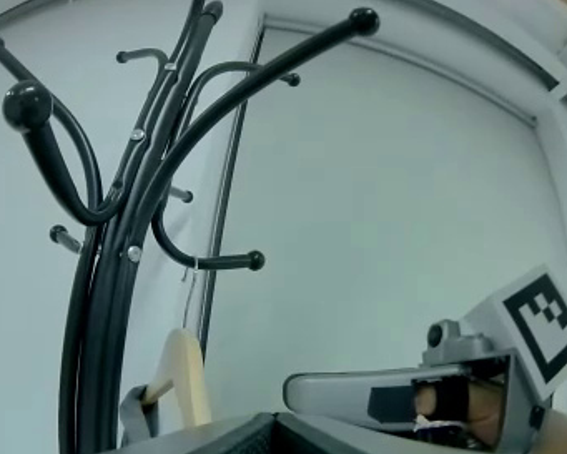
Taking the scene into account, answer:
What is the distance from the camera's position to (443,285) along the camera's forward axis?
66.5 cm

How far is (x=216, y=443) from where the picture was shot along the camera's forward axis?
60 millimetres

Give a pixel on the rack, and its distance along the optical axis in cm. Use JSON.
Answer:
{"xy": [98, 325], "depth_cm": 14.8}

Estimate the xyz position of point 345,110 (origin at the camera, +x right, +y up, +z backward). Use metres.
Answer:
(0.211, 0.412, -0.879)

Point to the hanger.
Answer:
[177, 375]

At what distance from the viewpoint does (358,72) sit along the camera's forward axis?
992 millimetres

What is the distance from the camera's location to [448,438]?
0.095 metres

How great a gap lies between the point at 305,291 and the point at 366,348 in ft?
0.713

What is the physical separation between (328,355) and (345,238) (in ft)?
1.023

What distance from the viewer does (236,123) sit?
801mm

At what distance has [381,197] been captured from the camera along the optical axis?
0.749 meters

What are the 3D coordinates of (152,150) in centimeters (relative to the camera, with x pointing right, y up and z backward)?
(-11.2, 7.1, -21.0)

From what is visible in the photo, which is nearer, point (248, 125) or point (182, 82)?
point (182, 82)

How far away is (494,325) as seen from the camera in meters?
0.112

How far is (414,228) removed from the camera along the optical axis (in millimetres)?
723

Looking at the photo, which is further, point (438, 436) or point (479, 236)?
point (479, 236)

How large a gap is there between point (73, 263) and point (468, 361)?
615mm

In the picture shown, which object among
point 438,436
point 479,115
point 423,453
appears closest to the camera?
point 423,453

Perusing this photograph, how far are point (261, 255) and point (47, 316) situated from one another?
48.4cm
